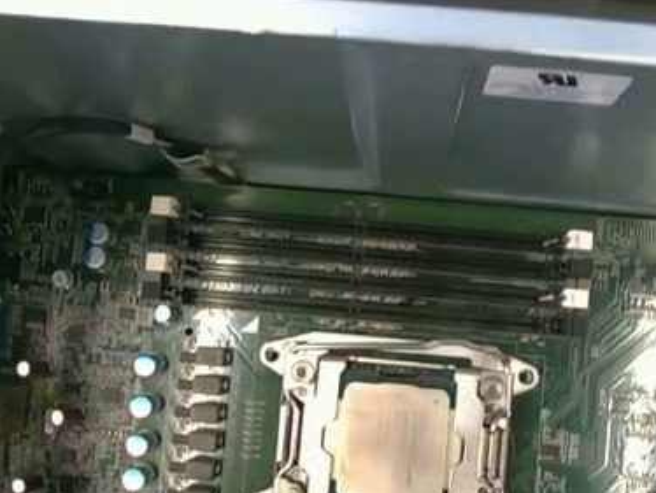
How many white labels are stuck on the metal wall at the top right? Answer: There is one white label.
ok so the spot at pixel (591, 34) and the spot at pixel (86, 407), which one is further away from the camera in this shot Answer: spot at pixel (86, 407)
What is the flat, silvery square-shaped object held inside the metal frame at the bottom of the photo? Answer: It is a computer processor (CPU).
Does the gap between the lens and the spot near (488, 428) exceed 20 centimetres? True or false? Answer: true
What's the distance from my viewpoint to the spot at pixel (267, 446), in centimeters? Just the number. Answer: 25.3
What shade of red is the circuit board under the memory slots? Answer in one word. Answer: Green
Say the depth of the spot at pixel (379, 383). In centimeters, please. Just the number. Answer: 24.6
